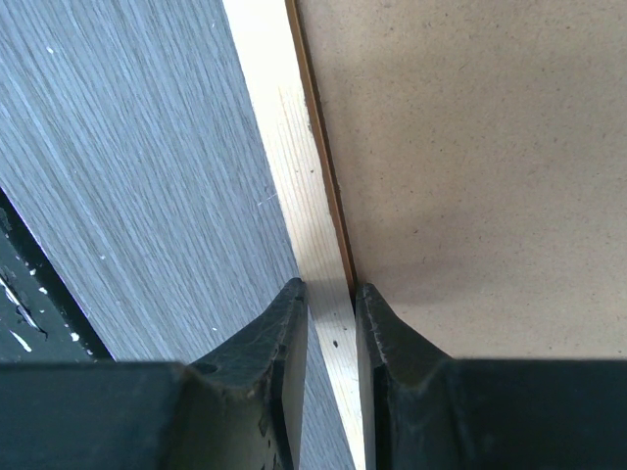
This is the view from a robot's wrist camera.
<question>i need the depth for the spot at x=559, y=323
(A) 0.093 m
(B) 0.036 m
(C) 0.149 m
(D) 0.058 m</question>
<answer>(C)</answer>
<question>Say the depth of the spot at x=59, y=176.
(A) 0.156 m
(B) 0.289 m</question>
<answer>(A)</answer>
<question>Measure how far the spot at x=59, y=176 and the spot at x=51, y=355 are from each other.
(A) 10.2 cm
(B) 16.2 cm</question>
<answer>(A)</answer>
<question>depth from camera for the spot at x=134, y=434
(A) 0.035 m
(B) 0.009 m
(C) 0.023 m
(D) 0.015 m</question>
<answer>(A)</answer>
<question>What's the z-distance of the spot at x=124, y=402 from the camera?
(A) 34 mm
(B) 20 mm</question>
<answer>(A)</answer>
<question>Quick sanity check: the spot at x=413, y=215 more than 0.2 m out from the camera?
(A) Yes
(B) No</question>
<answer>(B)</answer>
